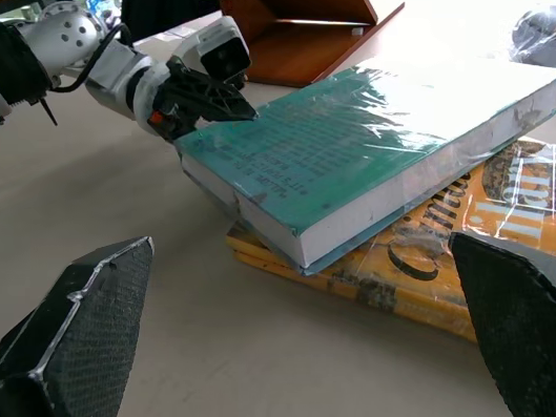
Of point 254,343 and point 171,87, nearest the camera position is point 254,343.
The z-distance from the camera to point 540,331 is 6.9 centimeters.
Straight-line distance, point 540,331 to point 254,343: 16.7 centimeters.
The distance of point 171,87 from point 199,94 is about 2.6 centimeters.
